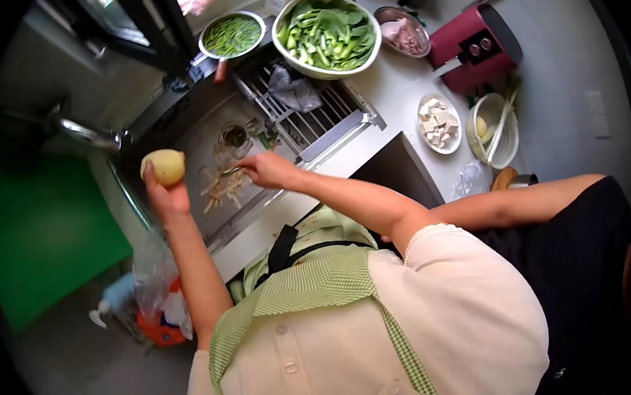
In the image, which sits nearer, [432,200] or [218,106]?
[218,106]

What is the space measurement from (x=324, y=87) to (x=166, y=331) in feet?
2.724

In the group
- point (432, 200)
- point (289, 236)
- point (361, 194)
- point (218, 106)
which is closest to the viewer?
point (361, 194)

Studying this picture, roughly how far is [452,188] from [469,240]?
1.763 feet

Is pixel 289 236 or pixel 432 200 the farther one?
pixel 432 200

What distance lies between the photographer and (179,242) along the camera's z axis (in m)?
0.306

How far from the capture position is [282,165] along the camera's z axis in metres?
0.381

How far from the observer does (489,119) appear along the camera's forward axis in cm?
59.7

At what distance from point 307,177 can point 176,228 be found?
9.19 inches

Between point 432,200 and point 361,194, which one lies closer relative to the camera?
point 361,194

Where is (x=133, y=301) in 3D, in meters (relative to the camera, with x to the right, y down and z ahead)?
(-0.477, 0.272, 0.394)

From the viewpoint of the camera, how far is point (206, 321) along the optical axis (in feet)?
0.939

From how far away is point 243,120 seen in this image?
0.699 meters

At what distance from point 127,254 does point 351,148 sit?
25.43 inches

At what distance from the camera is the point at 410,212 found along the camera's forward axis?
288mm

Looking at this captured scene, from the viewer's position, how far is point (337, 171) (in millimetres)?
564

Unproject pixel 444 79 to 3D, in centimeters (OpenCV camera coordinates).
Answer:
(41.9, -38.4, 56.6)

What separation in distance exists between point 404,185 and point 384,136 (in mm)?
356

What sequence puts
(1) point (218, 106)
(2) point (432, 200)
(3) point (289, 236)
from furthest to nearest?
(2) point (432, 200)
(1) point (218, 106)
(3) point (289, 236)

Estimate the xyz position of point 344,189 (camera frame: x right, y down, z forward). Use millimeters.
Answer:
(45, -12, 348)

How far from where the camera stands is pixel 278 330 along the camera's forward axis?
183mm

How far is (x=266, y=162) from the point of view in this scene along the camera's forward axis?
0.387m

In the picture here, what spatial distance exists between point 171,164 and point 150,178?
4.6 centimetres
